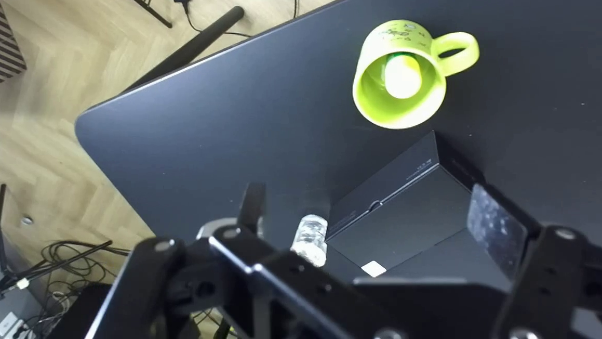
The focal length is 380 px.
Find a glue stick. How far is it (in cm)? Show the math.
Position in the image: (402, 76)
Edges: (402, 54), (402, 98)
Apparent span = 98 - 54 = 44 px
True span ≈ 4.0 cm
Distance from the camera = focal length · true span / apparent span = 380 · 4.0 / 44 = 34.5 cm
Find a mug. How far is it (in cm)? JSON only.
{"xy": [406, 35], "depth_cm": 37.0}
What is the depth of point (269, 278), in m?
0.09
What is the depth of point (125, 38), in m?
1.38
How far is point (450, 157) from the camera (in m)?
0.47
